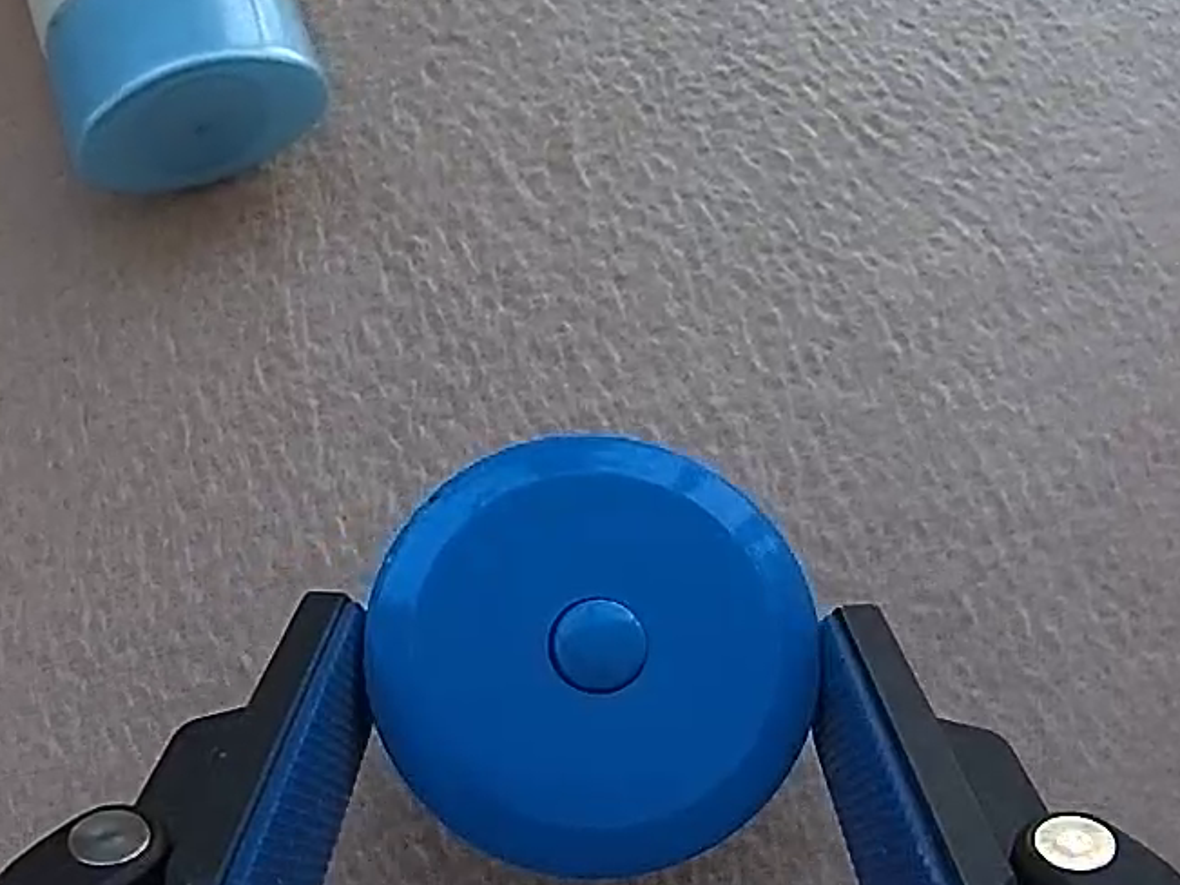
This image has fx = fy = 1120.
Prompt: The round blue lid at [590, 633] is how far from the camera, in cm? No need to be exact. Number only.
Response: 11

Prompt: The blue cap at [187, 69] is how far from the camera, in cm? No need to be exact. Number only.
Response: 16

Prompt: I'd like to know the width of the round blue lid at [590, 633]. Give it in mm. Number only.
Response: 48

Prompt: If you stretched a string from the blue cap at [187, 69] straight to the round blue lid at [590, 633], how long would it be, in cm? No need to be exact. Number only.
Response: 10

